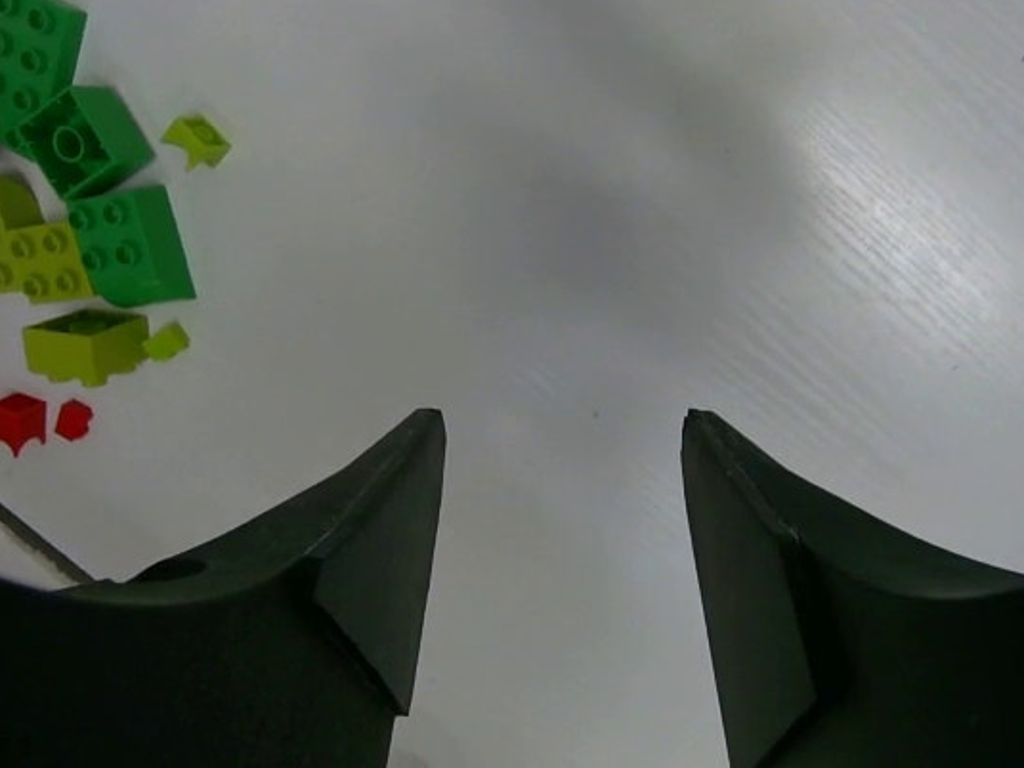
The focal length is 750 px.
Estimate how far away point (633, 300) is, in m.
0.274
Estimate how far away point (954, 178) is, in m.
0.243
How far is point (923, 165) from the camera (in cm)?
24.3
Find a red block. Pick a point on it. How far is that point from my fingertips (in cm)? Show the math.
Where the fingertips would meet: pixel (561, 428), depth ≈ 14.9 cm
Red block: pixel (16, 415), depth ≈ 32.8 cm
Ahead = object depth - fingertip depth = 32.8 - 14.9 = 17.9 cm
Right of the fingertips ≈ -24.4 cm
Down from the fingertips ≈ 2.1 cm
Straight-line distance = √(ahead² + right² + down²) = √(17.9² + (-24.4)² + 2.1²) = 30.3 cm
